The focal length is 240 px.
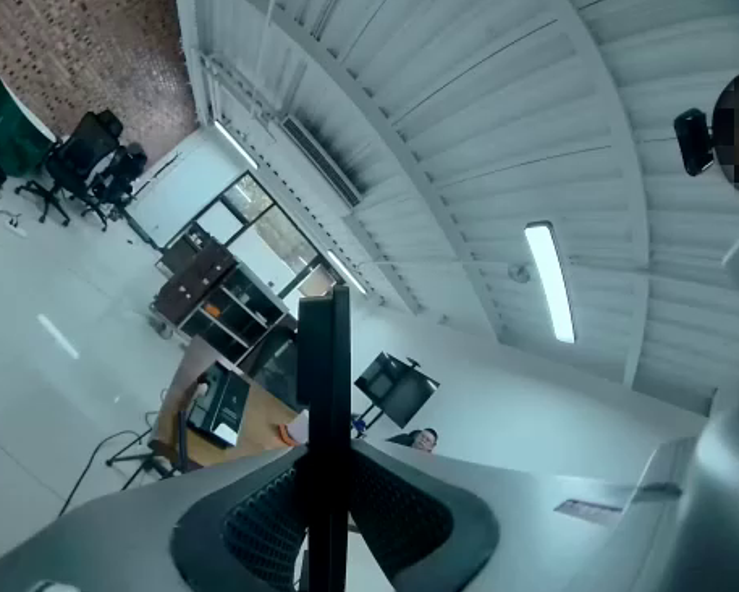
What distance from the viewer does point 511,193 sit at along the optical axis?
1.801 metres

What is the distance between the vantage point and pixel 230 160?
375.3 centimetres

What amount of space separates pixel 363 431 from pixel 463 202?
2.737 meters

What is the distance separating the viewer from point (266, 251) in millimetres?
4005

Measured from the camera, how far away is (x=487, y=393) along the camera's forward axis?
2543mm

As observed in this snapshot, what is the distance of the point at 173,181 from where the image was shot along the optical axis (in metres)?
3.323

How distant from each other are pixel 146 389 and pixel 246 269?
4.330 feet

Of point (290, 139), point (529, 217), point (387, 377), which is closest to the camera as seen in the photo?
point (529, 217)

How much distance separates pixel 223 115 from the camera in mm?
3421

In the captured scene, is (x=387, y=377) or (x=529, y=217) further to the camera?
(x=387, y=377)

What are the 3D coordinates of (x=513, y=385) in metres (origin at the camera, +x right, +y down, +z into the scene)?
(1.595, 0.941, 2.464)

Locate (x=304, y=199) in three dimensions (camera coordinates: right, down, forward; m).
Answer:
(-1.143, -1.801, 4.243)

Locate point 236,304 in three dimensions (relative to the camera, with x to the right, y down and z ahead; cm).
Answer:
(-131.6, 8.1, 219.2)

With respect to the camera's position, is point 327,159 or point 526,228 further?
point 327,159

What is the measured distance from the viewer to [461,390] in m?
2.723

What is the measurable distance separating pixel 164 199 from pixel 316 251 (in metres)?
3.040

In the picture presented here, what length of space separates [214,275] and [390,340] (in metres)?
2.976

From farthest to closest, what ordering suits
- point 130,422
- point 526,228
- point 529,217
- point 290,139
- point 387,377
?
point 387,377
point 290,139
point 529,217
point 526,228
point 130,422

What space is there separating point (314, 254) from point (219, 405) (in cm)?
414.1

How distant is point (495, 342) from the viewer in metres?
3.095

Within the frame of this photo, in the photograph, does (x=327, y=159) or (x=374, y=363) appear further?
(x=374, y=363)

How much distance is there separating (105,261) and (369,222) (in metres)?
3.377

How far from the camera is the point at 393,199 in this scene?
281.1 cm
